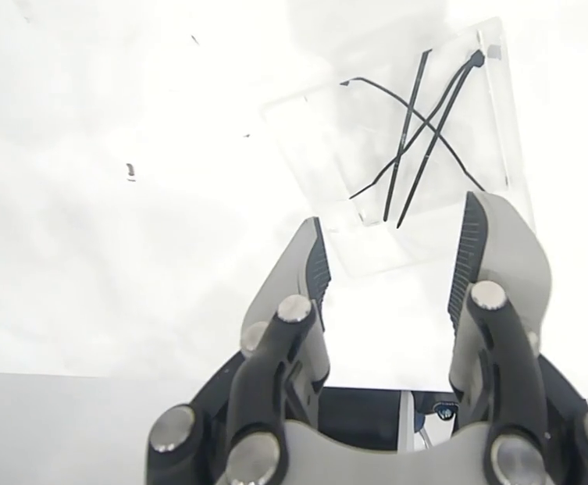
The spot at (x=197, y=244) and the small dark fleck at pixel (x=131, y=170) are 5.8 cm apart.
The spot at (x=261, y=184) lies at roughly 21.3 cm from the camera.
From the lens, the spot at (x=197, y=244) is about 25.8 cm away.
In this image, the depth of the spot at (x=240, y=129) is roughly 19.5 cm.
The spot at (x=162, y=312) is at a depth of 31.4 cm.
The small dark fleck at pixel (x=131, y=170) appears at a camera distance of 23.3 cm.
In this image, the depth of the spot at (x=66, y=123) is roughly 22.4 cm.
